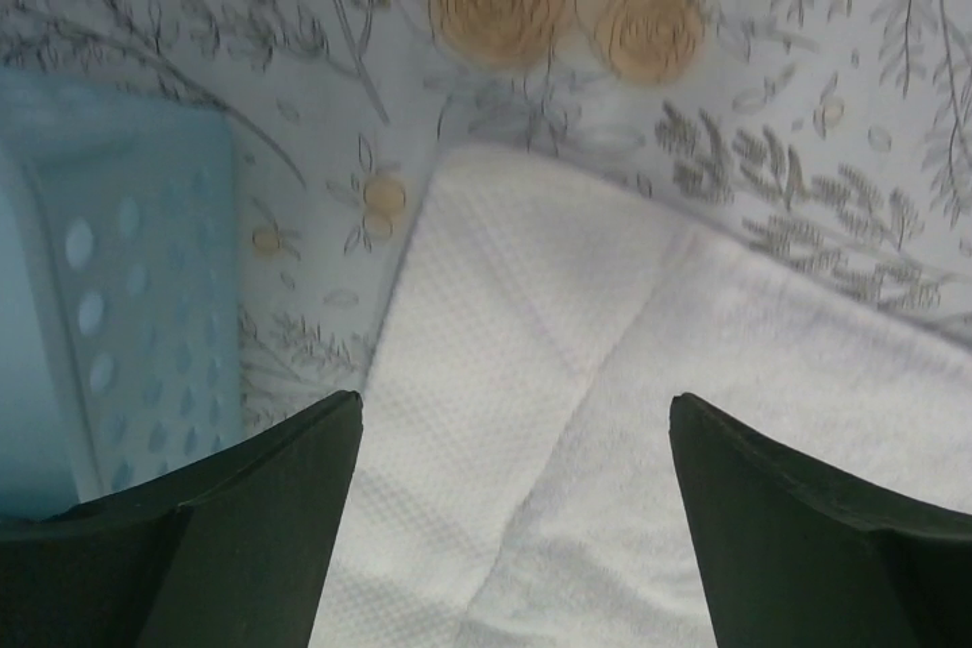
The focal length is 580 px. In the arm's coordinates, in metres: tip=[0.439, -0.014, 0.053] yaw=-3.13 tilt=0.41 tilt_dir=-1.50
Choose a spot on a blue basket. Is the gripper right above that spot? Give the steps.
Blue basket: at (95, 284)
Spot straight below the gripper: (521, 317)
Error right in the picture ≈ -0.084 m
Error up in the picture ≈ 0.040 m
Picture right, in the arm's axes = (cos(yaw), sin(yaw)) = (cos(-3.13), sin(-3.13)) = (-1.000, -0.012)
Picture up, in the arm's axes = (-sin(yaw), cos(yaw)) = (0.012, -1.000)
Move = error right · picture right + error up · picture up = -0.084 · (-1.000, -0.012) + 0.040 · (0.012, -1.000) = (0.084, -0.039) m
Goal = tip + move = (0.439, -0.014) + (0.084, -0.039) = (0.523, -0.053) m
Distance to move = √(0.084² + (-0.039)²) = 0.093 m
Lined up (within 0.02 m)? 0.093 ≥ 0.02, so no
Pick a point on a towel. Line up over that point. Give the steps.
Towel: at (583, 307)
Spot straight below the gripper: (521, 317)
Error right in the picture ≈ 0.020 m
Error up in the picture ≈ 0.005 m
Picture right, in the arm's axes = (cos(yaw), sin(yaw)) = (cos(-3.13), sin(-3.13)) = (-1.000, -0.012)
Picture up, in the arm's axes = (-sin(yaw), cos(yaw)) = (0.012, -1.000)
Move = error right · picture right + error up · picture up = 0.020 · (-1.000, -0.012) + 0.005 · (0.012, -1.000) = (-0.020, -0.005) m
Goal = tip + move = (0.439, -0.014) + (-0.020, -0.005) = (0.419, -0.019) m
Distance to move = √((-0.020)² + (-0.005)²) = 0.021 m
Already lined up (within 0.02 m)? 0.021 ≥ 0.02, so no
